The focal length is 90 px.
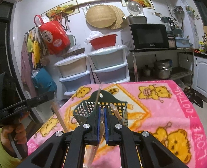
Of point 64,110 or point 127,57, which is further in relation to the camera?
point 127,57

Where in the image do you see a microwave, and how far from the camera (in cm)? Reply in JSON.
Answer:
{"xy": [150, 36], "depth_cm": 66.0}

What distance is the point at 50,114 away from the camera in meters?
1.277

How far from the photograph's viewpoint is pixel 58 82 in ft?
3.745

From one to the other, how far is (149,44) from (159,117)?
68.5 cm

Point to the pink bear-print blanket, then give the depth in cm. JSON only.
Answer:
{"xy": [167, 114], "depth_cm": 28.5}

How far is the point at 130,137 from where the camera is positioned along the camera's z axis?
0.062m

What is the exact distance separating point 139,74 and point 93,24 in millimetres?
856

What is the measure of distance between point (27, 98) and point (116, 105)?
5.014 ft

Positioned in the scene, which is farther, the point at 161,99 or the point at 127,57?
the point at 127,57

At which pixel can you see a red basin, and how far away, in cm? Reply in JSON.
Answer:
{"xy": [103, 41], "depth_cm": 74.1}

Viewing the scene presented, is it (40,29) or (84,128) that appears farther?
(40,29)

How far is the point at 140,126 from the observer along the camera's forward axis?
0.930 ft

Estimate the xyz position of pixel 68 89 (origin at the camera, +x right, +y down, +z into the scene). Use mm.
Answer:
(-379, 56, 893)

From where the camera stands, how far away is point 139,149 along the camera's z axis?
0.194 ft

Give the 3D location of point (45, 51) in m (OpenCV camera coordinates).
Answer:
(-0.783, -0.460, 0.958)

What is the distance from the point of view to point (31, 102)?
12.9cm

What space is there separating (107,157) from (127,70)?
2.596 feet

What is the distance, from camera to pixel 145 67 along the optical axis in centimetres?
106.9

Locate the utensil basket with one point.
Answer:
[101, 107]

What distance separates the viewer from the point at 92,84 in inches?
31.02
